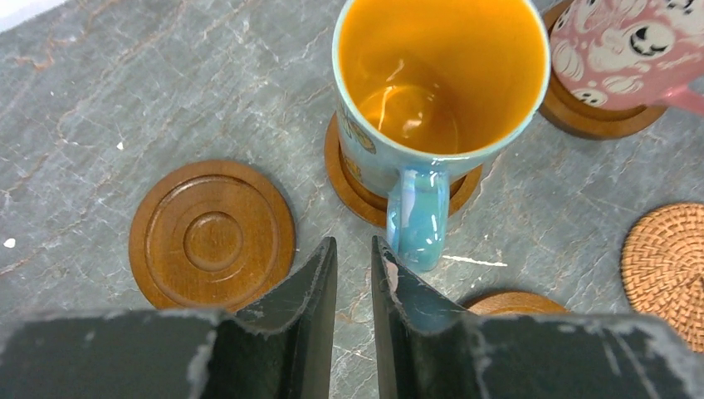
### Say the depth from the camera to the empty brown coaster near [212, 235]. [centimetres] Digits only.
24.4

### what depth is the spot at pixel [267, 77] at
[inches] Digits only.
10.4

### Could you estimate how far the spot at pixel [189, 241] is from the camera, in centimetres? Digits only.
24.1

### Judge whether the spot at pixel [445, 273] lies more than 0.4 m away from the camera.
No

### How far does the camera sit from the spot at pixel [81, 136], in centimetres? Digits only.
25.7

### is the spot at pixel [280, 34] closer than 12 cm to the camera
No

